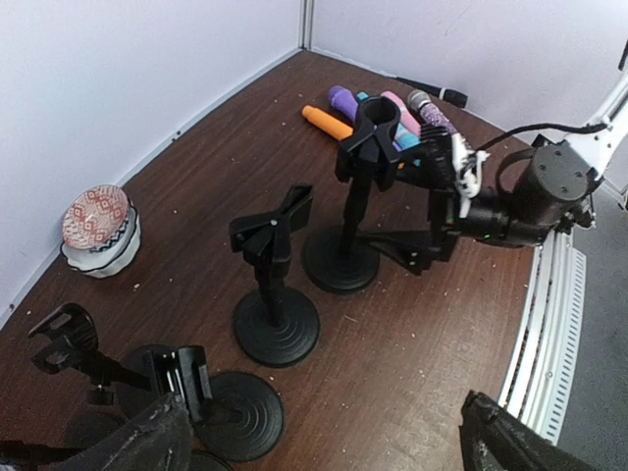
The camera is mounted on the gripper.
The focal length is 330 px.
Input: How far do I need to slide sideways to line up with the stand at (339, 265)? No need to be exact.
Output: 2 centimeters right
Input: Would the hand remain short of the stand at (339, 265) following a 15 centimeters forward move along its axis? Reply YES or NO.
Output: YES
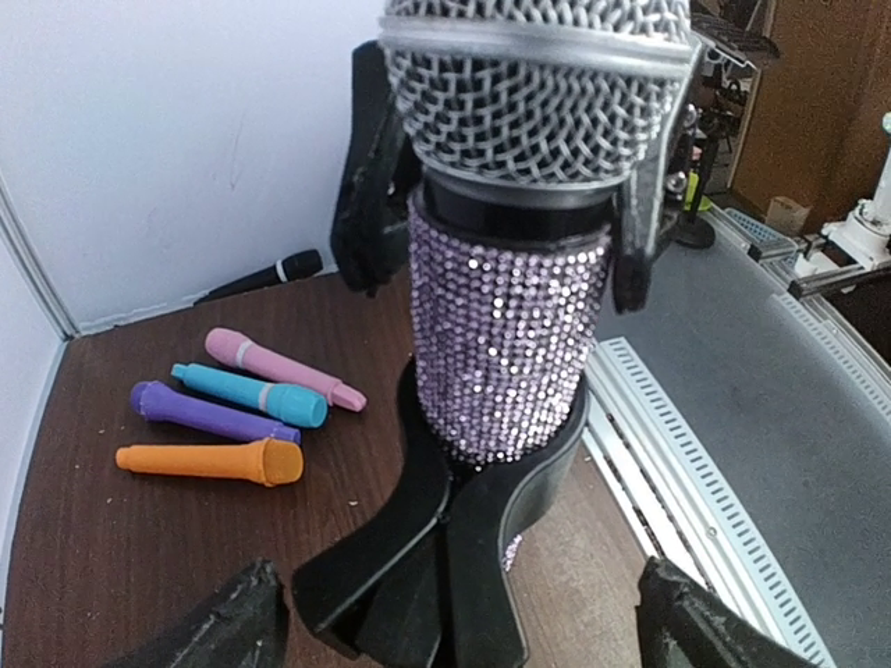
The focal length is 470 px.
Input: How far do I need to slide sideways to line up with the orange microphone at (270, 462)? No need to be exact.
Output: 19 centimeters left
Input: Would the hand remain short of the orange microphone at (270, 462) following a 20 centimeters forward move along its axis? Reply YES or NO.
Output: YES
